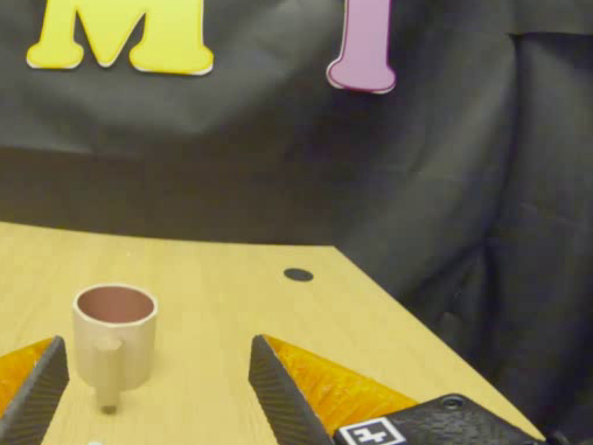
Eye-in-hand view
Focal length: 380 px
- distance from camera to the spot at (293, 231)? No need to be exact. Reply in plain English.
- 31 inches.
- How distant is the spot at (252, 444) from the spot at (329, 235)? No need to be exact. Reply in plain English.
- The distance is about 23 inches.
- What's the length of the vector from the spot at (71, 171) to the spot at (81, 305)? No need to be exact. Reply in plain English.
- It's about 17 inches.
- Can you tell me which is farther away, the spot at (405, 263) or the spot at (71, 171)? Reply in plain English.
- Probably the spot at (405, 263).
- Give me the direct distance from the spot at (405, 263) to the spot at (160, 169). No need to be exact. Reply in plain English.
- It's about 24 inches.
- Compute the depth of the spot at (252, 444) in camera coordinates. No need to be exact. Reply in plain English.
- The spot at (252, 444) sits about 11 inches away.
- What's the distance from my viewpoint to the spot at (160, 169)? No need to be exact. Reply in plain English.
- Its depth is about 26 inches.
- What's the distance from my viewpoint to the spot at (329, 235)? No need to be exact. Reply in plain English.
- Depth: 32 inches.
